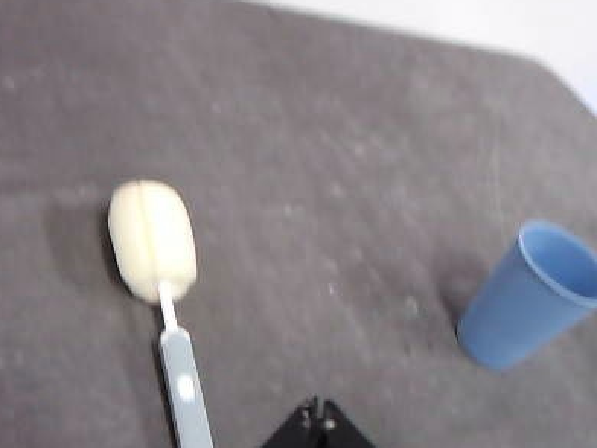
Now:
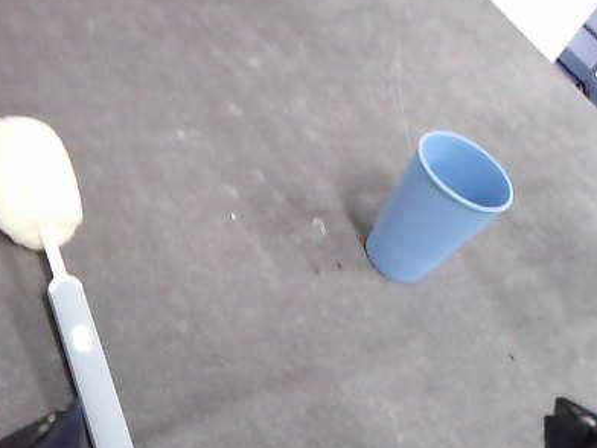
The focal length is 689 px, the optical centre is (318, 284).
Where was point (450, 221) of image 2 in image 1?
[545, 311]
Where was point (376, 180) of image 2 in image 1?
[470, 267]
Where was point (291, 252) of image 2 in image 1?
[383, 328]
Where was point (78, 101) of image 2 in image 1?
[199, 173]
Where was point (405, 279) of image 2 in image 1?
[495, 366]
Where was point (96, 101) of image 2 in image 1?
[214, 174]
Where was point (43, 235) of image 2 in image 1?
[160, 291]
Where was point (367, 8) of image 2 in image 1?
[468, 108]
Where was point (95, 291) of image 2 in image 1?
[199, 346]
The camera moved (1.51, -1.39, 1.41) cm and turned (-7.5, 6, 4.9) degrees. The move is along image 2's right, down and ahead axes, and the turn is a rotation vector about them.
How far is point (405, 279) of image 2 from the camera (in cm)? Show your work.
Match in image 1: (495, 366)
Lens distortion: small
Corrected for the turn = (495, 366) rotated by (7.5, -6, -4.9) degrees = (421, 263)
Shift in x = 421 - 405 = 16 px
Pixels from centre = 421 - 318 = 103 px
Depth = (focal length × move right - pixels from centre × move ahead) / shift = (689 × 1.51 - 103 × 1.41) / 16 = (1040.39 - 145.23) / 16 = 895.16 / 16 = 55.9 cm
